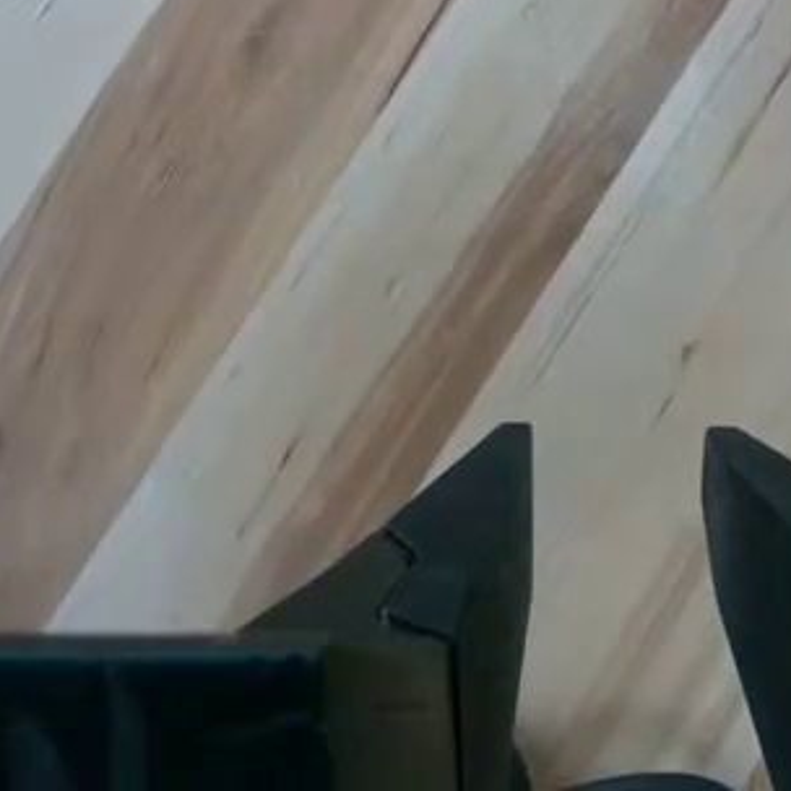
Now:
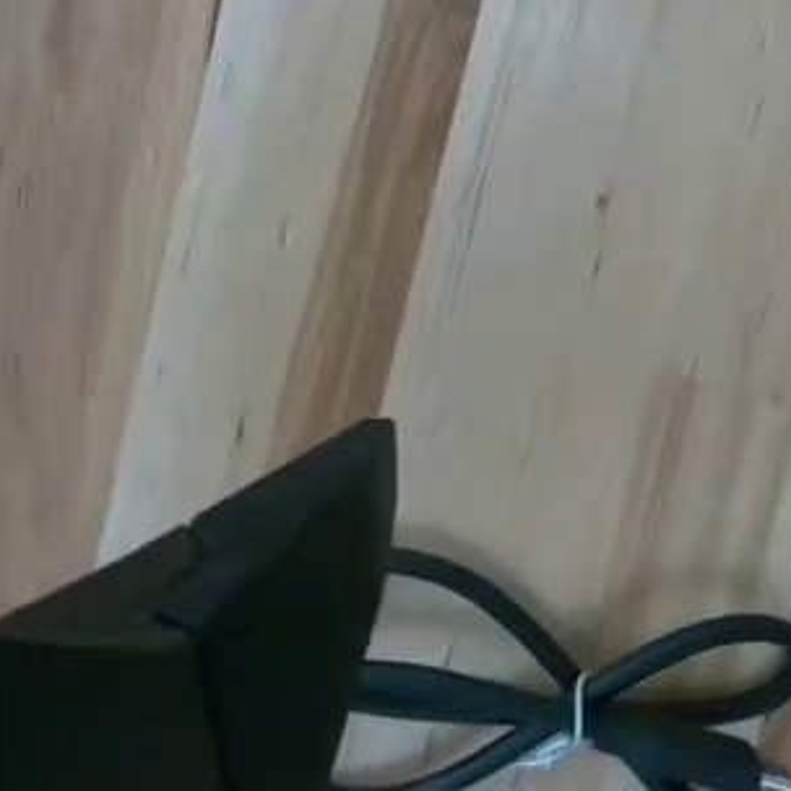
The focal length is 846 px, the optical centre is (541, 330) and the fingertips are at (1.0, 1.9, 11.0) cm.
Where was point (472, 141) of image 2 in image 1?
[589, 261]
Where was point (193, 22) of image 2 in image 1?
[379, 75]
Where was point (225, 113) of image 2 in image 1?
[380, 160]
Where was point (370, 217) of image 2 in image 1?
[476, 297]
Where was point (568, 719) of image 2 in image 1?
out of view
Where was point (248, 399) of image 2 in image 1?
[306, 427]
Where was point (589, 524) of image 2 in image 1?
[580, 646]
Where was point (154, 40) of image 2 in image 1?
[339, 77]
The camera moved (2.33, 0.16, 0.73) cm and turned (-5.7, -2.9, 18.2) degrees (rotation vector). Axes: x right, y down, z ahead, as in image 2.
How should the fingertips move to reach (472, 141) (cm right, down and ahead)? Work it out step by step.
Match in image 1: (589, 261)
Lens distortion: small
Corrected for the turn = (589, 261) rotated by (5.7, 2.9, -18.2) degrees = (595, 158)
Shift in x = 595 - 472 = 123 px
Pixels from centre = 595 - 541 = 54 px
Depth = (focal length · move right - pixels from centre · move ahead) / shift = (846 · 2.33 - 54 · 0.73) / 123 = (1971.18 - 39.42) / 123 = 1931.76 / 123 = 15.7 cm
Right of the camera = (x - centre x) · depth / focal length = (472 - 541) · 15.7 / 846 = -1.3 cm
Down from the camera = (y - centre y) · depth / focal length = (141 - 330) · 15.7 / 846 = -3.5 cm
Offset = (right, down, depth) - fingertips = (-1.3, -3.5, 15.7) - (1.0, 1.9, 11.0) = (-2.3, -5.4, 4.7) cm
If I closed now, would that point be between the fingertips? no
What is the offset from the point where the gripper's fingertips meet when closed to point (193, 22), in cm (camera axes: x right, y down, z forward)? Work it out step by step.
Match in image 1: (379, 75)
Lens distortion: small
Corrected for the turn = (379, 75) rotated by (5.7, 2.9, -18.2) degrees = (332, 44)
Shift in x = 332 - 193 = 139 px
Pixels from centre = 332 - 541 = -209 px
Depth = (focal length · move right - pixels from centre · move ahead) / shift = (846 · 2.33 - (-209) · 0.73) / 139 = (1971.18 - (-152.57)) / 139 = 2123.75 / 139 = 15.3 cm
Right of the camera = (x - centre x) · depth / focal length = (193 - 541) · 15.3 / 846 = -6.3 cm
Down from the camera = (y - centre y) · depth / focal length = (22 - 330) · 15.3 / 846 = -5.6 cm
Offset = (right, down, depth) - fingertips = (-6.3, -5.6, 15.3) - (1.0, 1.9, 11.0) = (-7.3, -7.5, 4.3) cm
If I closed now, would that point be between the fingertips? no
